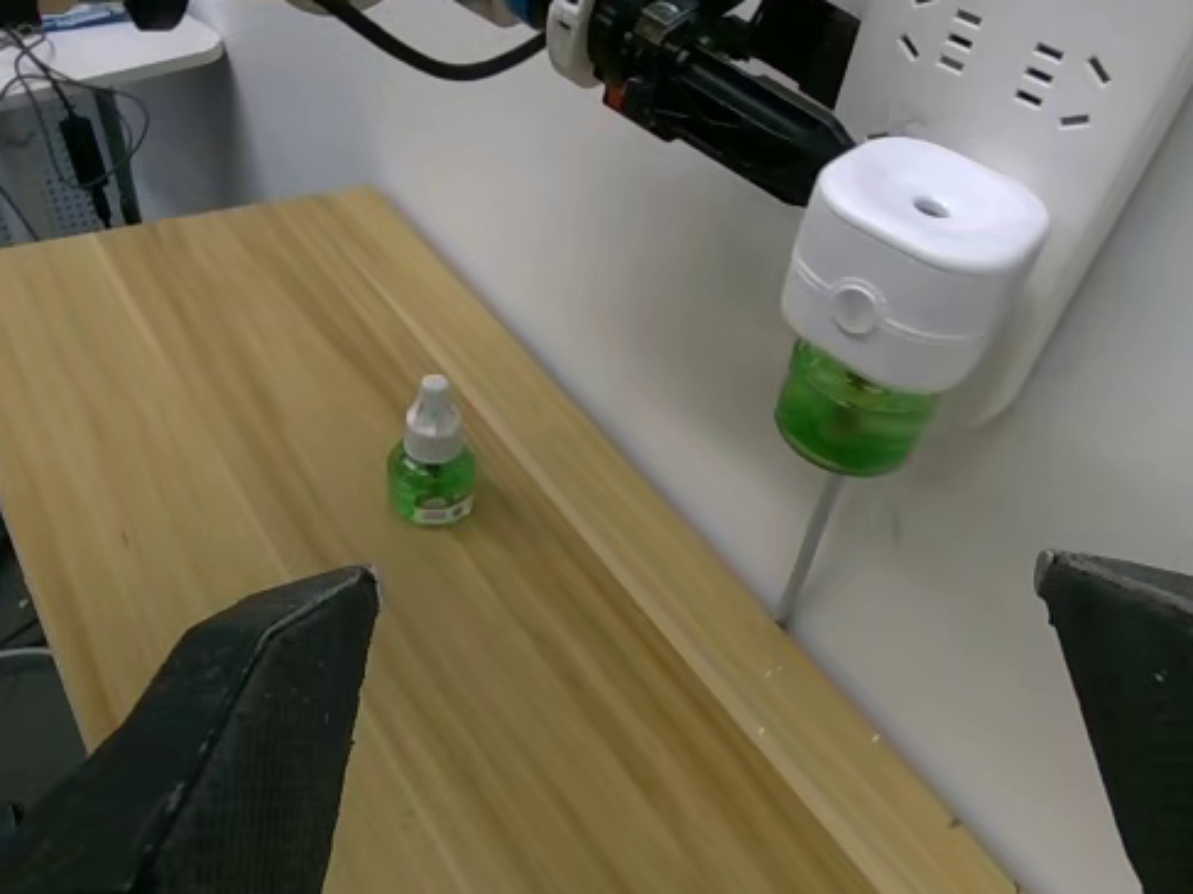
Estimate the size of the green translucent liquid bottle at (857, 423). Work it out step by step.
Actual size: about 4.2 cm
Endpoints: (783, 393), (914, 446)
Apparent size = sqrt((914 - 783)^2 + (446 - 393)^2) = 141 px
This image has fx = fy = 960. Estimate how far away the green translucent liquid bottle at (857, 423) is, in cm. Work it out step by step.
Distance = focal length * actual size / apparent size = 960 * 4.2 / 141 = 28.6 cm
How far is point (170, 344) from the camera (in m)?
0.55
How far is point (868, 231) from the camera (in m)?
0.24
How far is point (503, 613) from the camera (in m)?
0.45
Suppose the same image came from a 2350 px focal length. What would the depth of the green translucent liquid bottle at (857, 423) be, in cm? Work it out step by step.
Distance = focal length * actual size / apparent size = 2350 * 4.2 / 141 = 70.0 cm
